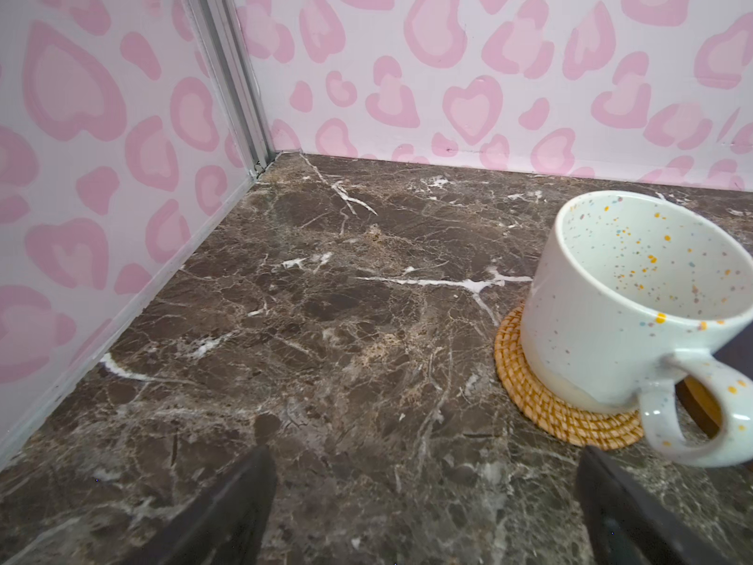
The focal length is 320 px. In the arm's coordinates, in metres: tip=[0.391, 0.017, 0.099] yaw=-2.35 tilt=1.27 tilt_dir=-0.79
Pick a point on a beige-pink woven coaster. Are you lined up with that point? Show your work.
Beige-pink woven coaster: pixel (577, 426)
Going straight down, the gripper lands at: (414, 532)
Error right in the image: about 0.097 m
Error up in the image: about 0.047 m
Image right, in the arm's axes = (cos(yaw), sin(yaw)) = (cos(-2.35), sin(-2.35)) = (-0.703, -0.711)
Image up, in the arm's axes = (-sin(yaw), cos(yaw)) = (0.711, -0.703)
Move = error right * image right + error up * image up = 0.097 * (-0.703, -0.711) + 0.047 * (0.711, -0.703) = (-0.035, -0.102) m
Target = tip + move = (0.391, 0.017) + (-0.035, -0.102) = (0.356, -0.085) m
Length of the move = sqrt((-0.035)^2 + (-0.102)^2) = 0.108 m
Lined up (within 0.02 m)? 0.108 >= 0.02, so no
